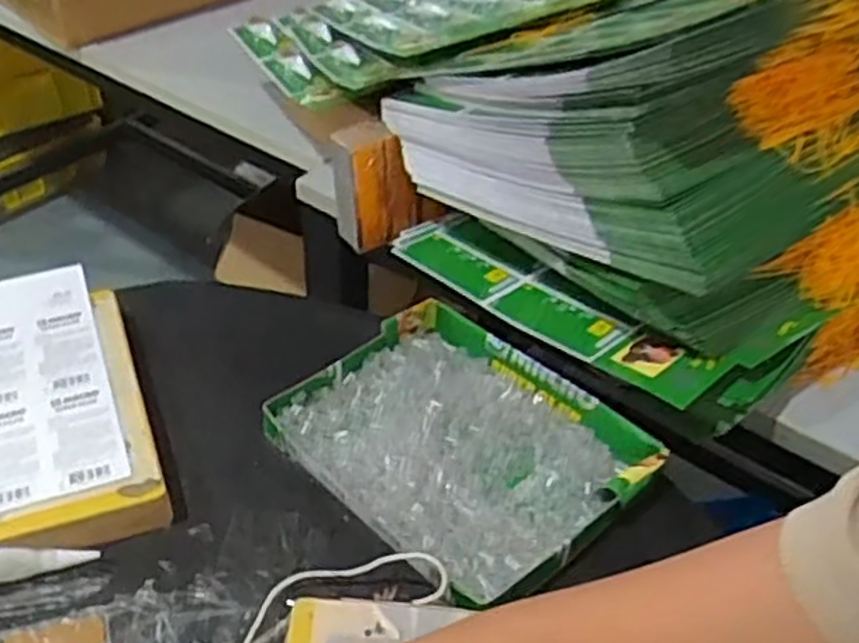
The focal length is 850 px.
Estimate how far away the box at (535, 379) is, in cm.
69.2
